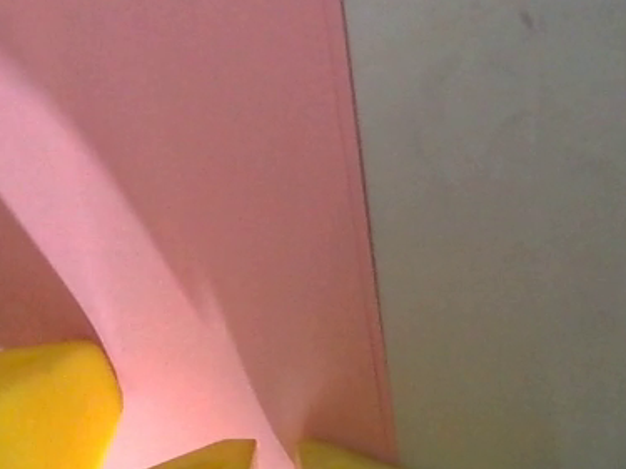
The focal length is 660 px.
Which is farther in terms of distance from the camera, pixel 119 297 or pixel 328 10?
pixel 119 297

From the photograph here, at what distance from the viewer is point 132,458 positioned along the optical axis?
132mm

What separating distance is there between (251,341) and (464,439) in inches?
1.22

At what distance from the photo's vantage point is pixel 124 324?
10.9cm

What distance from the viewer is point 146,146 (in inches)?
3.33

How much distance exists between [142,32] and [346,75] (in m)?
0.029

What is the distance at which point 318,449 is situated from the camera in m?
0.086

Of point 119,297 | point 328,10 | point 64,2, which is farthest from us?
point 119,297

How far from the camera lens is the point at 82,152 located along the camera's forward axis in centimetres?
9.3

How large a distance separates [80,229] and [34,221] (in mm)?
10

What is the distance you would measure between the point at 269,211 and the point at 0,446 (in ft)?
0.170

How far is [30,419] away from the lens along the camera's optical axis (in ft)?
0.309

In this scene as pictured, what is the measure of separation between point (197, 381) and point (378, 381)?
38 millimetres

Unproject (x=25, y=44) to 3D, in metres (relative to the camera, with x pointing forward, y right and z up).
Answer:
(0.088, -0.040, 0.026)

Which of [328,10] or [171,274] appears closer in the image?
[328,10]

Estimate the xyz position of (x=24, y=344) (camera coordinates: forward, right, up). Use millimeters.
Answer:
(126, -57, -22)

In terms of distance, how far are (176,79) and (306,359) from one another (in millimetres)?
37

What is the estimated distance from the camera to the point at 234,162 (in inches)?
2.98

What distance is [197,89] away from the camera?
75 millimetres

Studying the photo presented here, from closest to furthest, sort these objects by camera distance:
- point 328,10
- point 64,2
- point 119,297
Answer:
point 328,10
point 64,2
point 119,297

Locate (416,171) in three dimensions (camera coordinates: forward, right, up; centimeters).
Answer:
(6.0, 0.9, 0.6)

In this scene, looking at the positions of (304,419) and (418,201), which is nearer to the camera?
(418,201)

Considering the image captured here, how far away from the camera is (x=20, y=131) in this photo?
3.82 inches
